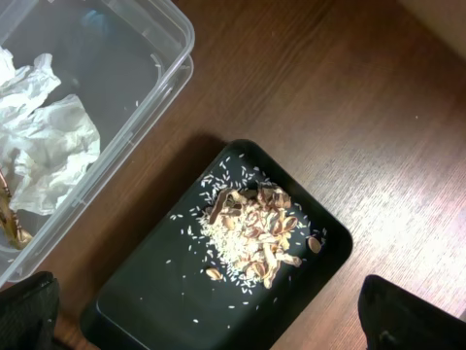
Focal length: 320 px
range to the white napkin at x=45, y=139 ... 324 mm
TCP correction for the shallow black tray at x=139, y=316 ... left: 80 mm and down: 233 mm
fingertip-to-white napkin at x=45, y=139 lateral offset ... left: 169 mm
